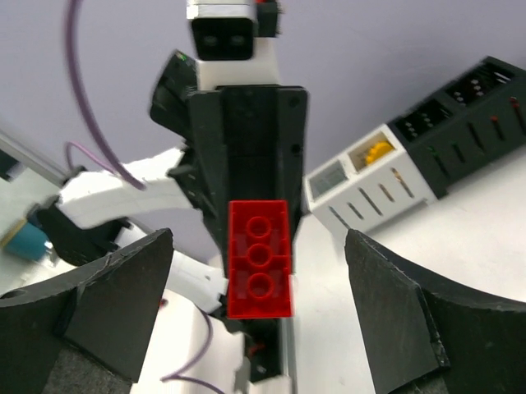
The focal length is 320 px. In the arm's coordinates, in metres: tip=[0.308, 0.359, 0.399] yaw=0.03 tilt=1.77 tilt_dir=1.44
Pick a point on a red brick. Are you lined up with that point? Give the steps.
Red brick: pixel (260, 258)
Going straight down, the gripper lands: below the image
Error right in the image ≈ -0.018 m
Error up in the image ≈ 0.012 m
Image right, in the arm's axes = (cos(yaw), sin(yaw)) = (cos(0.03), sin(0.03)) = (1.000, 0.030)
Image up, in the arm's axes = (-sin(yaw), cos(yaw)) = (-0.030, 1.000)
Move = error right × image right + error up × image up = -0.018 × (1.000, 0.030) + 0.012 × (-0.030, 1.000) = (-0.018, 0.011) m
Goal = tip + move = (0.308, 0.359) + (-0.018, 0.011) = (0.290, 0.370) m
Length of the move = √((-0.018)² + 0.011²) = 0.021 m
Lined up (within 0.02 m)? 0.021 ≥ 0.02, so no
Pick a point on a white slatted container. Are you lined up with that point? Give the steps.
White slatted container: pixel (370, 193)
Going straight down, the gripper lands: below the image
Error right in the image ≈ -0.001 m
Error up in the image ≈ 0.345 m
Image right, in the arm's axes = (cos(yaw), sin(yaw)) = (cos(0.03), sin(0.03)) = (1.000, 0.030)
Image up, in the arm's axes = (-sin(yaw), cos(yaw)) = (-0.030, 1.000)
Move = error right × image right + error up × image up = -0.001 × (1.000, 0.030) + 0.345 × (-0.030, 1.000) = (-0.011, 0.345) m
Goal = tip + move = (0.308, 0.359) + (-0.011, 0.345) = (0.297, 0.704) m
Length of the move = √((-0.011)² + 0.345²) = 0.345 m
Lined up (within 0.02 m)? 0.345 ≥ 0.02, so no
